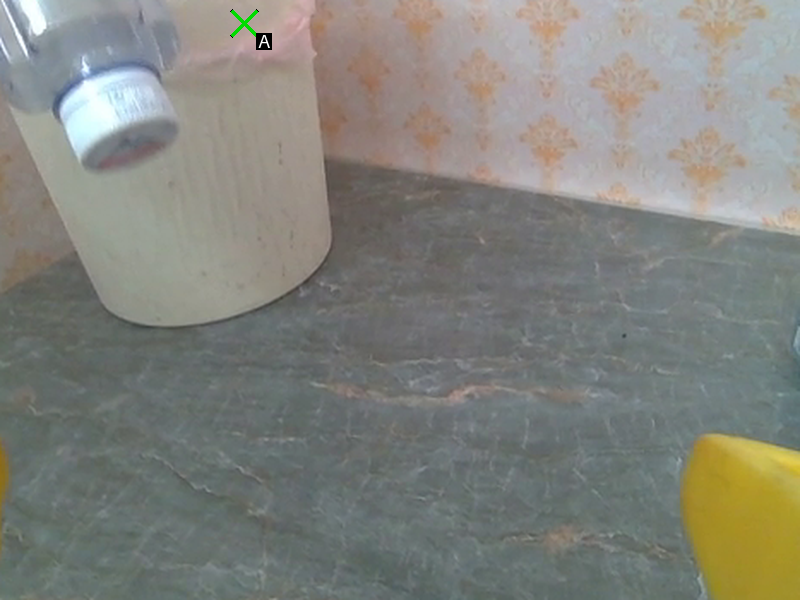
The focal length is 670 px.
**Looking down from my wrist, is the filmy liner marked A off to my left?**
yes

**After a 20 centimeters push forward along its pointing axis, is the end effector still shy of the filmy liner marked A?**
yes

